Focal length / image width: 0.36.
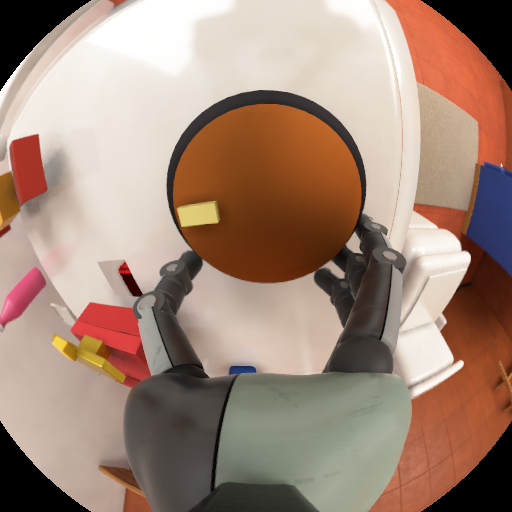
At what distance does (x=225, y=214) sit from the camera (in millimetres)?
89

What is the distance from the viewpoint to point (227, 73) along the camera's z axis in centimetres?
9.4

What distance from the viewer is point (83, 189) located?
143mm

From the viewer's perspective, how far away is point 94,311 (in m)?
0.174

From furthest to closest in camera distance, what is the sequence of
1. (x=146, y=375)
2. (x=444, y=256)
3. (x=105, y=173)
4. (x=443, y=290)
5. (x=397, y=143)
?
(x=443, y=290), (x=444, y=256), (x=146, y=375), (x=105, y=173), (x=397, y=143)

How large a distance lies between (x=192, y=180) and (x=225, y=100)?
0.158 ft

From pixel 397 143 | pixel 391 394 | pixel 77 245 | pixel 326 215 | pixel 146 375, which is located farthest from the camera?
pixel 77 245

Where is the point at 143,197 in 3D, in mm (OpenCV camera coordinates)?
(-113, -59, 154)

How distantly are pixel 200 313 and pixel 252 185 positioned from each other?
211 millimetres

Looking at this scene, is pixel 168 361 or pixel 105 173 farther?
pixel 105 173

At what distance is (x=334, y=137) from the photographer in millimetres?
66

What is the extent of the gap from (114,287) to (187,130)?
10.49 inches

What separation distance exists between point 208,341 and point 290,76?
0.362 m

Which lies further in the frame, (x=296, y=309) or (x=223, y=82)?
(x=296, y=309)

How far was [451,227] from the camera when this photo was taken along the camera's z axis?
1.015 meters

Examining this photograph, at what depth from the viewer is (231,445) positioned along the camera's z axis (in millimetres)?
17

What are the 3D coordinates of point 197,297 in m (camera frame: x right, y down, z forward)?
(-0.075, 0.053, 0.224)

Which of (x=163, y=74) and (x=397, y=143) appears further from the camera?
(x=397, y=143)

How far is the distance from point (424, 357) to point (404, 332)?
0.637ft

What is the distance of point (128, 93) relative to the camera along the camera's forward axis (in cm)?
9.3

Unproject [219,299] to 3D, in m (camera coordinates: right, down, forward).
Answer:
(-0.046, 0.055, 0.224)

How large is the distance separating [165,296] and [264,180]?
0.266 ft

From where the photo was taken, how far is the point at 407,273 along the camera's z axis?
0.603m
